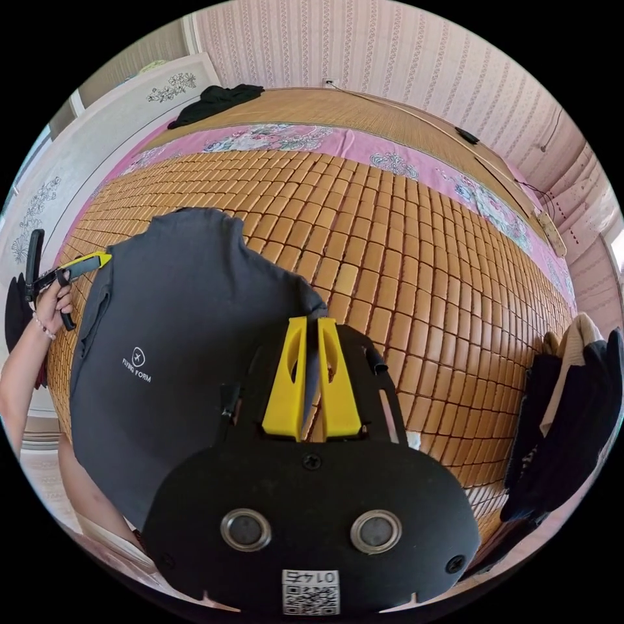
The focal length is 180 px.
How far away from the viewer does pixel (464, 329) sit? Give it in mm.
179 millimetres or so.
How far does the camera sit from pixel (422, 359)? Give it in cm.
I'd say 17.1 centimetres.
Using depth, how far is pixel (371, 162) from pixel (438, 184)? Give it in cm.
Approximately 14.4 centimetres.
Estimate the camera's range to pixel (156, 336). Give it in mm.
About 177 millimetres from the camera.
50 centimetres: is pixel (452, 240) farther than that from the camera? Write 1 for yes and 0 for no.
0
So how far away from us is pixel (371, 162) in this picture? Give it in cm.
Looks like 26.1 centimetres.
